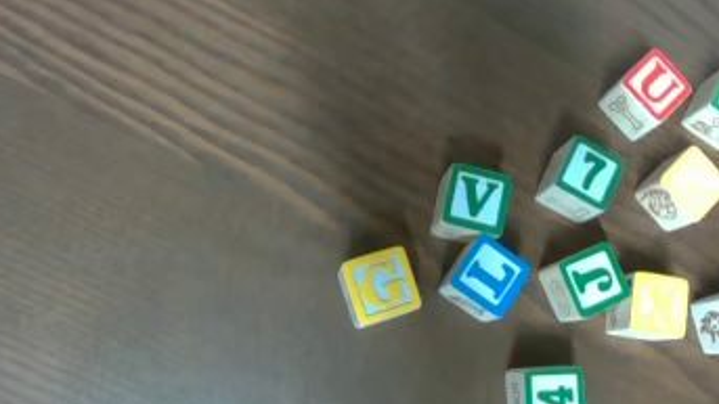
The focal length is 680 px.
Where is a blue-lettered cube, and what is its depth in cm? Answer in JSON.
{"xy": [483, 285], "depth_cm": 32.0}
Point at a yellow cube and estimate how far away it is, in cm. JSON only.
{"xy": [684, 189], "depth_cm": 34.9}
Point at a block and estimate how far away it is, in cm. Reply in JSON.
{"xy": [376, 275], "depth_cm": 30.9}
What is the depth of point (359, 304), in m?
0.31
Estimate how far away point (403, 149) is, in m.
0.35
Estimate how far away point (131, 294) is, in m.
0.32
